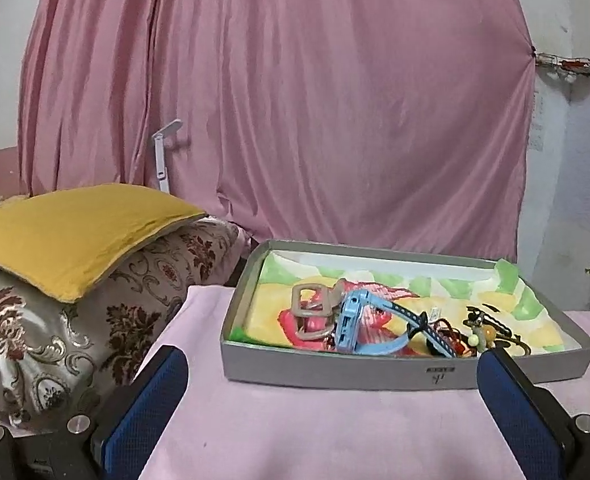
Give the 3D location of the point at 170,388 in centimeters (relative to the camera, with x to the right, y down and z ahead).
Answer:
(-4.0, 4.5, 9.7)

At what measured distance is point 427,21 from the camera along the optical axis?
110.0 centimetres

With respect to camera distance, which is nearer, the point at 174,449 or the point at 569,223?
the point at 174,449

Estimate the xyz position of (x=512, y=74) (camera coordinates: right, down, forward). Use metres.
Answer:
(0.887, -0.711, 1.137)

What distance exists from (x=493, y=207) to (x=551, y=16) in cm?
100.8

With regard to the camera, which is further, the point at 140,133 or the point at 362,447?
the point at 140,133

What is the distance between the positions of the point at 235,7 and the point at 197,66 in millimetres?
291

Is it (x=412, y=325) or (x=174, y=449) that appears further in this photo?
(x=412, y=325)

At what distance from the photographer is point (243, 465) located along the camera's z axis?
180 mm

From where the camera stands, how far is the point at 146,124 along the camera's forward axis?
1.322 meters

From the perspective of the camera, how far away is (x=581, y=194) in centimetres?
110.8

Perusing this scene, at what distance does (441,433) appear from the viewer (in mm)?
204

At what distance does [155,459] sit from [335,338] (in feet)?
0.551

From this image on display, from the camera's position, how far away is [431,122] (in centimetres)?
124.4

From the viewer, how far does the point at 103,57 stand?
1.255 meters

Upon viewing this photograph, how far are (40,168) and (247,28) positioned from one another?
1274 millimetres

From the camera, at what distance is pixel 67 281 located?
0.408 meters

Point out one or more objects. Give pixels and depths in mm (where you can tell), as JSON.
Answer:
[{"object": "blue watch", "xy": [355, 323], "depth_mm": 269}, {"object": "patterned pillow", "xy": [26, 343]}, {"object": "bead", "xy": [481, 335], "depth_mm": 285}, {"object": "pink curtain", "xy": [281, 53], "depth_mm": 1232}, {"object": "yellow pillow", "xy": [72, 235], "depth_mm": 492}, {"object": "shallow grey tray", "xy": [338, 372], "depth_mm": 240}]
